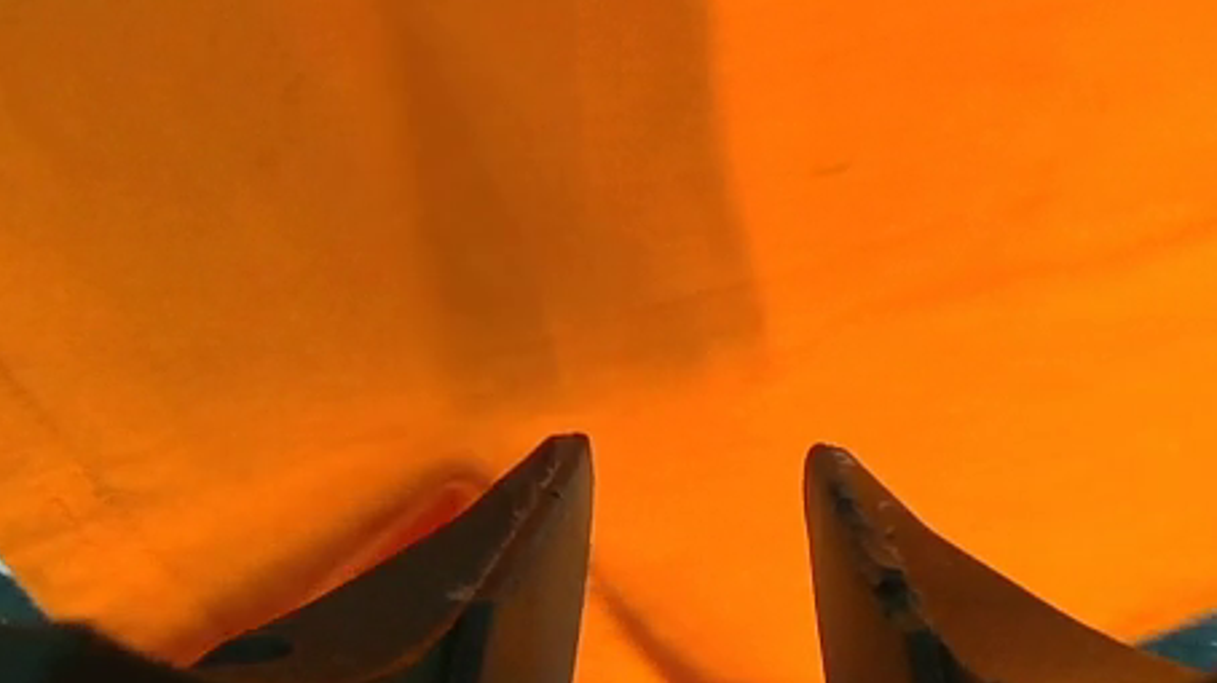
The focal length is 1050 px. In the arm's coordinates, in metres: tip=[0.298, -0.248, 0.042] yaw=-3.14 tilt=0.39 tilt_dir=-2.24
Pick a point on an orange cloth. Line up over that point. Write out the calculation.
Orange cloth: pixel (1019, 95)
Spot straight below the gripper: (661, 377)
Gap right in the picture ≈ 0.054 m
Gap up in the picture ≈ 0.045 m
Picture right, in the arm's axes = (cos(yaw), sin(yaw)) = (cos(-3.14), sin(-3.14)) = (-1.000, -0.002)
Picture up, in the arm's axes = (-sin(yaw), cos(yaw)) = (0.002, -1.000)
Move = gap right * picture right + gap up * picture up = 0.054 * (-1.000, -0.002) + 0.045 * (0.002, -1.000) = (-0.054, -0.045) m
New position = tip + move = (0.298, -0.248) + (-0.054, -0.045) = (0.244, -0.293) m
Length of the move = sqrt((-0.054)^2 + (-0.045)^2) = 0.070 m
Lined up before the move (within 0.02 m)? 0.070 >= 0.02, so no
